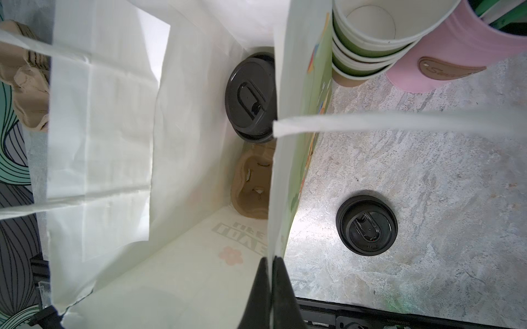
Query: If you stood in front of the camera looking at it, would the pink container seen at (465, 44) be on your left?
Result: yes
Query: I want a half-size crop that includes the part of the pink container seen at (465, 44). Which half do I discard, right or left?
Result: left
